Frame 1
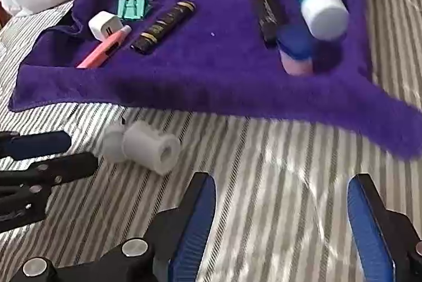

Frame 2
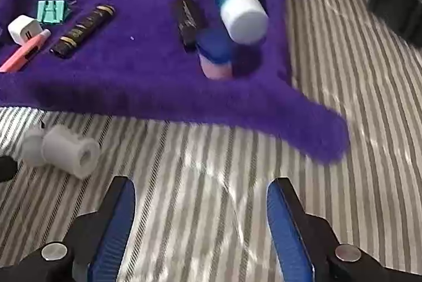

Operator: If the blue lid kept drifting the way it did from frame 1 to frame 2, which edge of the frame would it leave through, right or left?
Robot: Left.
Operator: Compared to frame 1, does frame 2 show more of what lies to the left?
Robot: No.
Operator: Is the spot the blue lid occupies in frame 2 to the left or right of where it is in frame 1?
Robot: Left.
